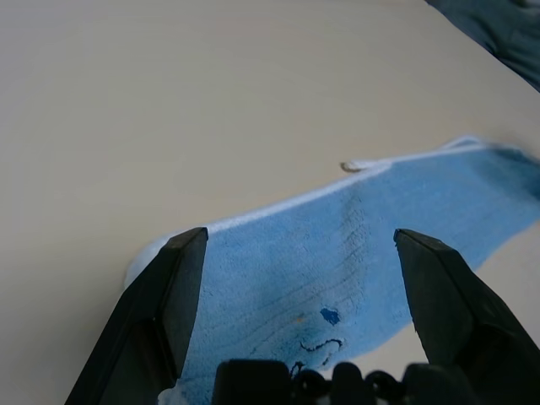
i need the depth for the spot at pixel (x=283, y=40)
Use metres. Its depth is about 0.38 m.
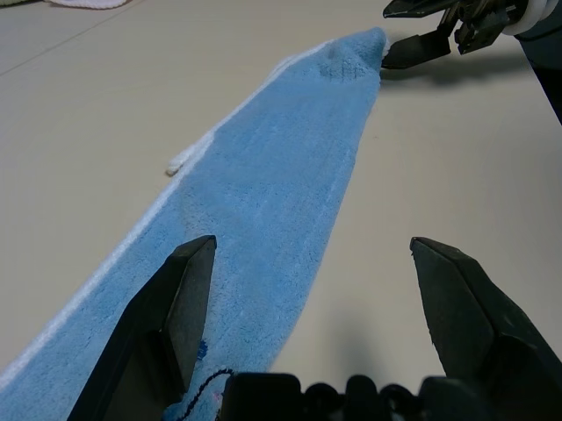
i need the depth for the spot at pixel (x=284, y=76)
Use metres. Its depth is about 0.34 m.
